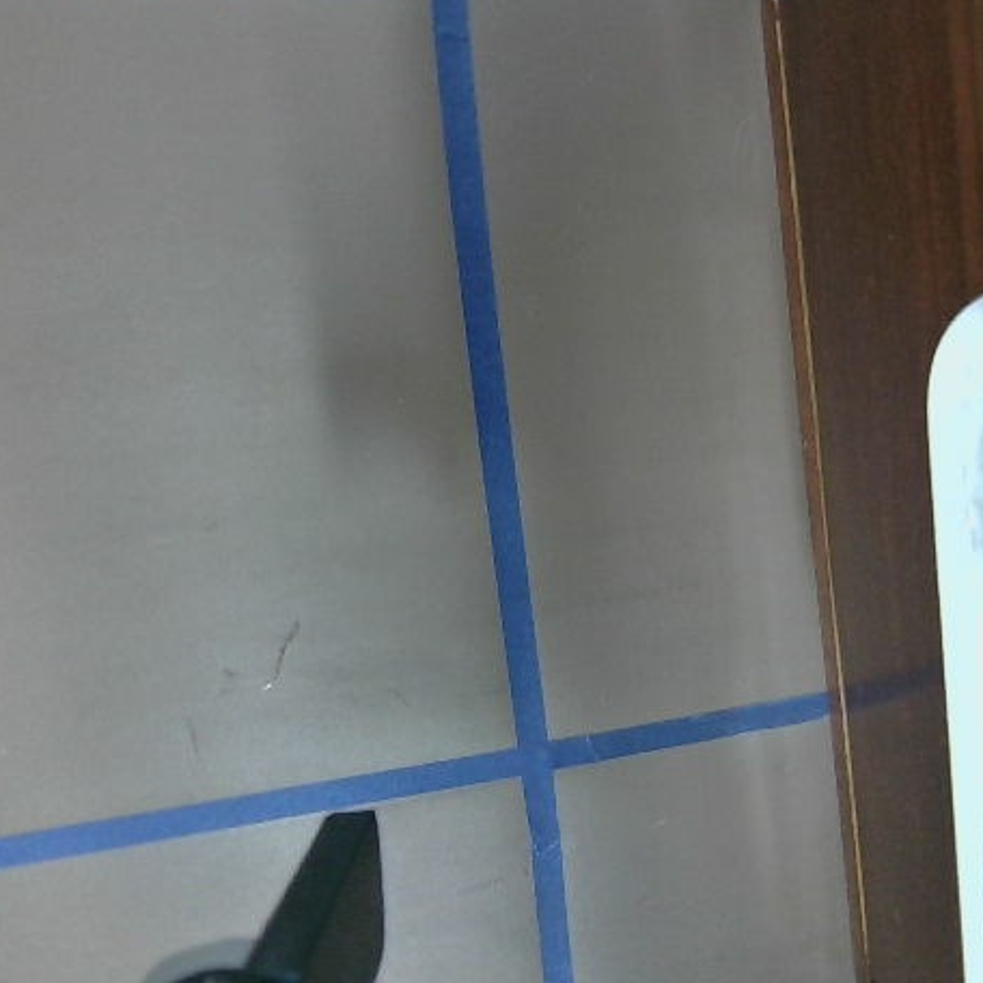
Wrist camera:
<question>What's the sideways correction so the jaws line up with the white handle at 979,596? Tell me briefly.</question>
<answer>2.0 inches to the right to line up with the white handle at 979,596.</answer>
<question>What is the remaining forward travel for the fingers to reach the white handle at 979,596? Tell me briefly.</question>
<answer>Still 0.4 inches.</answer>
